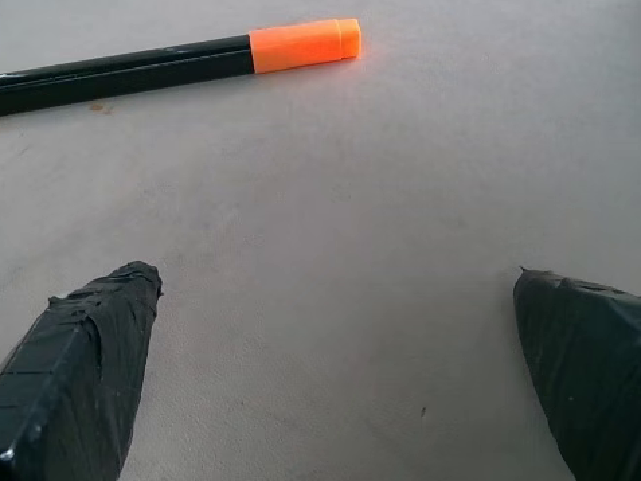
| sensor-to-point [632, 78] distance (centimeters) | 15 |
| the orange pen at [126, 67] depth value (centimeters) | 15 |
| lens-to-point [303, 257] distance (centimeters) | 12 |
